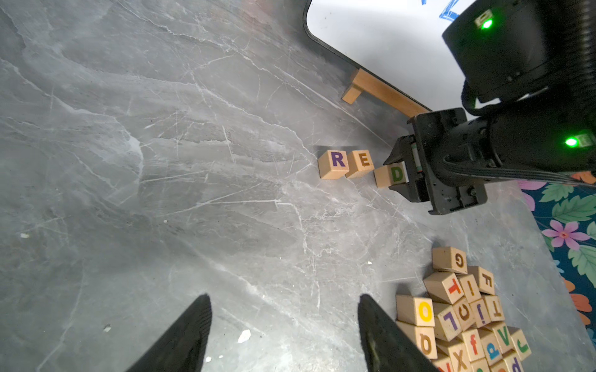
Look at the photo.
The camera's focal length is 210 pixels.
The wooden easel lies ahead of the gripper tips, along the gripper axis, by 11.6 inches.
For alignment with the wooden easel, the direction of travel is right.
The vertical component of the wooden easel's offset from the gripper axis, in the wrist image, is 3.0 inches up.
